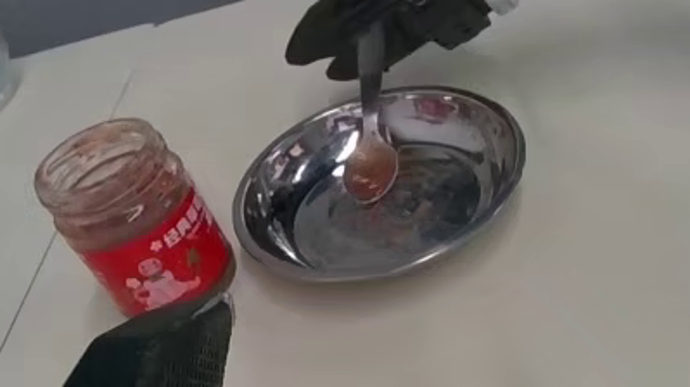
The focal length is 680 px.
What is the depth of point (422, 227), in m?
0.311
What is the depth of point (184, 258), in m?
0.289
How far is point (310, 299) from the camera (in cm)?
29.9
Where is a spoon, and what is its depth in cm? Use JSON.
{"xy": [370, 170], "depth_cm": 34.0}
